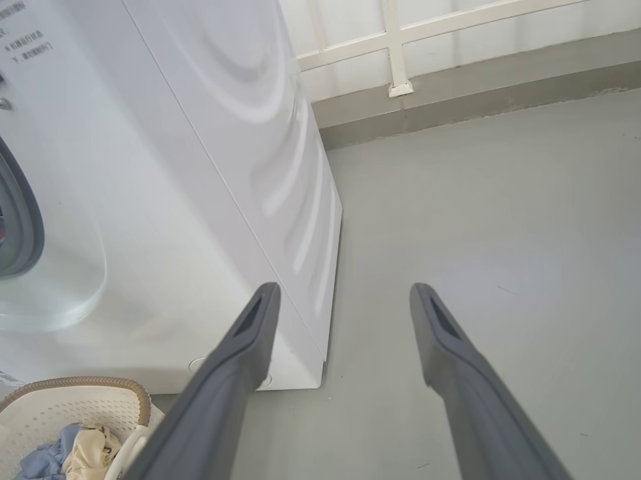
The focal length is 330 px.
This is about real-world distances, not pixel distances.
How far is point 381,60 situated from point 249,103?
722mm

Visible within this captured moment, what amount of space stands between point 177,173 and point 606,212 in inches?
24.67

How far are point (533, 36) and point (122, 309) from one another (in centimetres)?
116.3

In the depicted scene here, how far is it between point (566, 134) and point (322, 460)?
2.558 ft

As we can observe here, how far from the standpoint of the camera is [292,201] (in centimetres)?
42.0

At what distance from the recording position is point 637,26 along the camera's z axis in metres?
0.813

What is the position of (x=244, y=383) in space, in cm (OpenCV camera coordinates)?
(-1.7, 3.3, 7.5)

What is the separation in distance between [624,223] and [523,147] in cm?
28.2

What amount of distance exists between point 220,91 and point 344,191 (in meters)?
0.515

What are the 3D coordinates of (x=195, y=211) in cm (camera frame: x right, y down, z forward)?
(-8.9, -2.0, 23.9)

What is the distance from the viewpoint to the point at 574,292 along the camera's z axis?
428 mm

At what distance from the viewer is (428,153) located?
78.8 cm

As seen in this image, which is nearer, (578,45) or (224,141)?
(224,141)

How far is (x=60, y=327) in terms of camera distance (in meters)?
0.384

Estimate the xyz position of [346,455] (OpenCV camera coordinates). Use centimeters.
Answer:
(3.1, 25.1, 37.9)

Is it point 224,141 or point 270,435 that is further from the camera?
point 270,435

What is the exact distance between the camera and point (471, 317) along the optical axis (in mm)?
453

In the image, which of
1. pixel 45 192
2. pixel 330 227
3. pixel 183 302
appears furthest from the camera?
pixel 330 227

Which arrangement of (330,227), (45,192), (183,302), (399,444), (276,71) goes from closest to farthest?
(45,192)
(183,302)
(399,444)
(276,71)
(330,227)

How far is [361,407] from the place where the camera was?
41.3 cm

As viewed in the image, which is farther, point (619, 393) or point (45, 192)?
point (619, 393)

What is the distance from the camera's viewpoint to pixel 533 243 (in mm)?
507

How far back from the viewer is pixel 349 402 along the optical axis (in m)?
0.424
